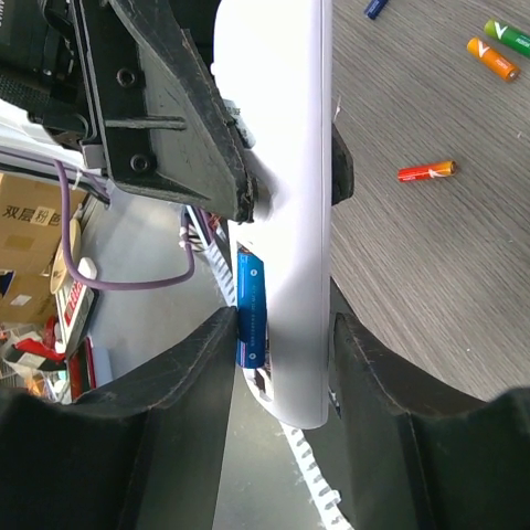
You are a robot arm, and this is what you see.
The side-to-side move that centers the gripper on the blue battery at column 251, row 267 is 1.0cm left.
